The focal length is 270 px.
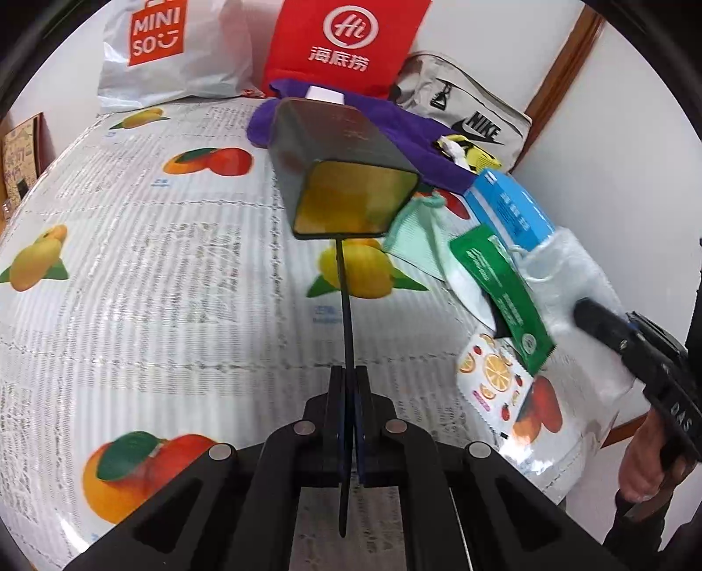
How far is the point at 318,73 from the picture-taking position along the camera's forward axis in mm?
319

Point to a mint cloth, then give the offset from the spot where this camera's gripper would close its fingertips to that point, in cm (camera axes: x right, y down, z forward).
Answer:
(417, 232), offset (5.2, -8.7, 5.7)

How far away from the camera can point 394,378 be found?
0.140m

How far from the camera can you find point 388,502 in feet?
0.334

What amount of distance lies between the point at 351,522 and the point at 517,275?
0.209 m

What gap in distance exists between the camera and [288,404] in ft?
0.377

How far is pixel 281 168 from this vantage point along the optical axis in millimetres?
177

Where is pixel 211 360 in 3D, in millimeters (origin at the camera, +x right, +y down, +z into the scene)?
(-63, 26, 113)

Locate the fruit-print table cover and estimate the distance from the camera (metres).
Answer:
[175,272], 0.129 metres

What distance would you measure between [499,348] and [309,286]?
0.146 metres

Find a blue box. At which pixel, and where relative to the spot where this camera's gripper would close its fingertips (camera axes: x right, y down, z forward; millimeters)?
(509,206), offset (177, -142, 110)

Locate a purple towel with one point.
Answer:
(395, 128)

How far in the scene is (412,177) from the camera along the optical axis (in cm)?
15.7

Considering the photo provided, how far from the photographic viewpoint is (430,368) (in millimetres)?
150

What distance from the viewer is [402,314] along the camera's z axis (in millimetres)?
166

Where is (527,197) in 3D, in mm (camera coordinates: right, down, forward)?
(216, -128, 252)

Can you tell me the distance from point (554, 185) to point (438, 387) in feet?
2.556

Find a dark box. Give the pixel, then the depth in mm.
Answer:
[340,149], 137 mm

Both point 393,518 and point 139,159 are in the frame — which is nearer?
point 393,518

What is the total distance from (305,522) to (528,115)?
970 millimetres

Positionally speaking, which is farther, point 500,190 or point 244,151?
point 500,190

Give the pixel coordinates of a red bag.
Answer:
(346, 39)

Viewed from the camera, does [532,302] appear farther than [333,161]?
Yes
